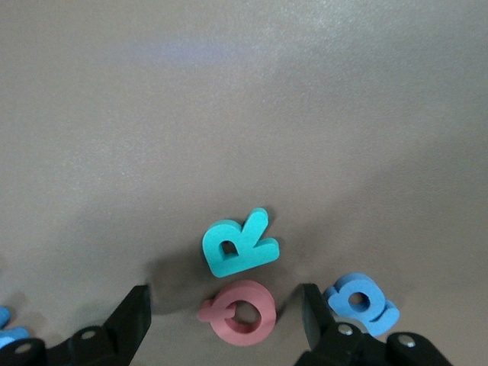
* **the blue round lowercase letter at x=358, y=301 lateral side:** right
